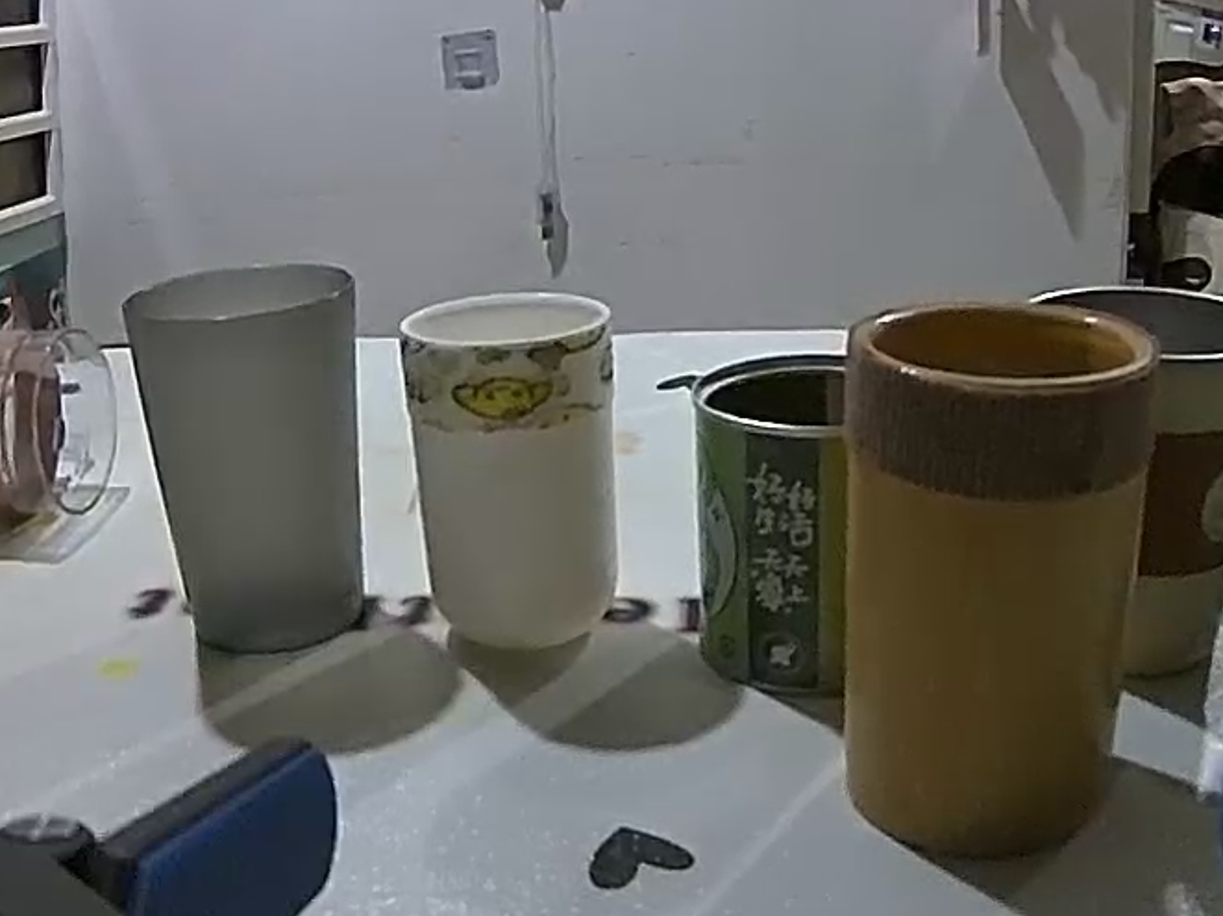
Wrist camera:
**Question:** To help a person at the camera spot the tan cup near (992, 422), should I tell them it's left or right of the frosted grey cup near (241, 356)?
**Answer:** right

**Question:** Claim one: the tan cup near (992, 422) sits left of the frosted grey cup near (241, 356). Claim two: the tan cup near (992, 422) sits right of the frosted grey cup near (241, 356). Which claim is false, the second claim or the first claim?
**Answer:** the first claim

